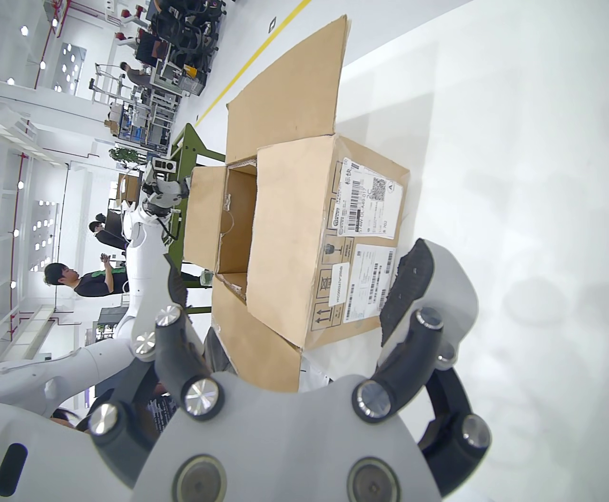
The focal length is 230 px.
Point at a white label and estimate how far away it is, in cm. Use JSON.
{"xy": [373, 262], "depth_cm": 29.3}
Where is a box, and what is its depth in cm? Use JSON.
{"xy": [311, 271], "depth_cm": 23.8}
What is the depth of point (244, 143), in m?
0.38
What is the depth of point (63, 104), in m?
4.18
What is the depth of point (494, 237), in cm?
24.1
